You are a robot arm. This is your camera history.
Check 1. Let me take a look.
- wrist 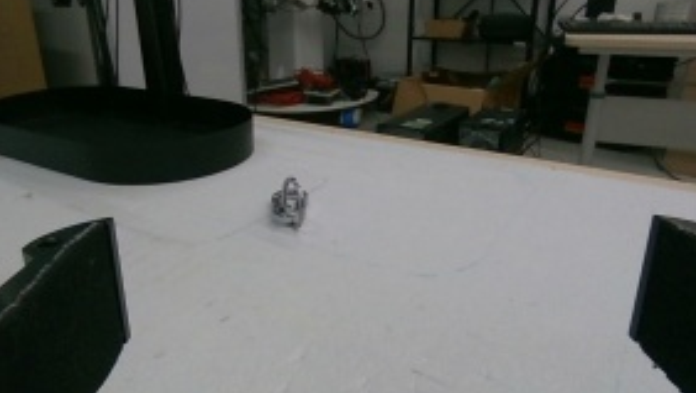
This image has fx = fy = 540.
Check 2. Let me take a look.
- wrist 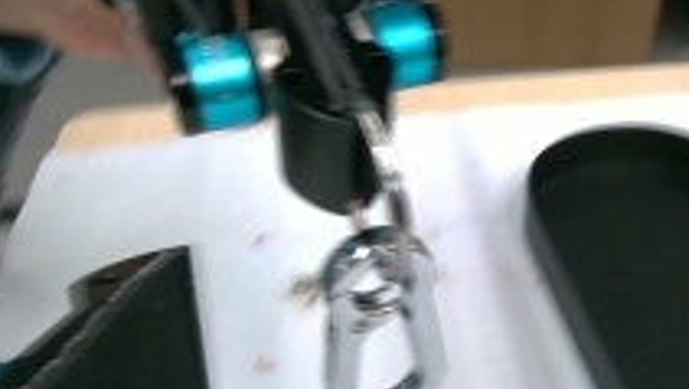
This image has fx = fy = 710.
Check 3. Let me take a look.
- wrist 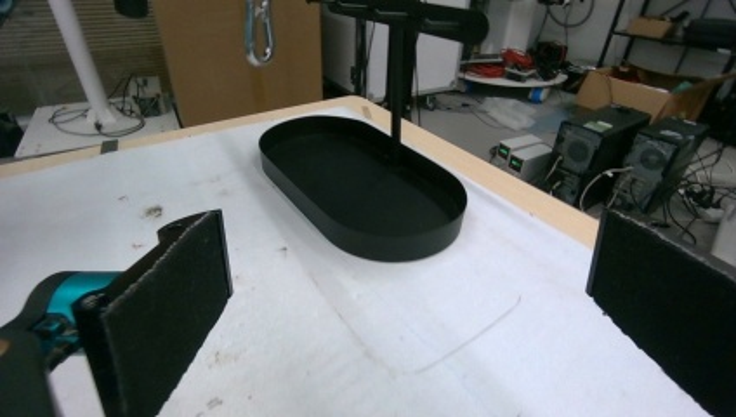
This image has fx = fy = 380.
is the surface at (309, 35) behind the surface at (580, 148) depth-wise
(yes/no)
Yes
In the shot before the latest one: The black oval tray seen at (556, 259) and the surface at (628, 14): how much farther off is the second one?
162.7 cm
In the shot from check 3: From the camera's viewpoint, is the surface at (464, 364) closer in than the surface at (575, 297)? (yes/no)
Yes
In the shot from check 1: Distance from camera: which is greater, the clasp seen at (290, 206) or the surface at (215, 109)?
The surface at (215, 109)
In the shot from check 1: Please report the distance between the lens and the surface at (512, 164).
41.7 cm
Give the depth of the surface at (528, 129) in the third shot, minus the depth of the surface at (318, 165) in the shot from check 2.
221.7 cm
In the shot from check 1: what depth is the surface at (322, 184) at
38.2 cm
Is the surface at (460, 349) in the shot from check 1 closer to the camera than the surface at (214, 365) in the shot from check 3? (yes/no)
Yes
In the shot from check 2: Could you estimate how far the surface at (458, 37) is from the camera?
205.0 cm
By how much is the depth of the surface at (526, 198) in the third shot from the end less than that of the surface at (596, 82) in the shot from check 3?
194.6 cm
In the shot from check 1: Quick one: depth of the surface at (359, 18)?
370.5 cm
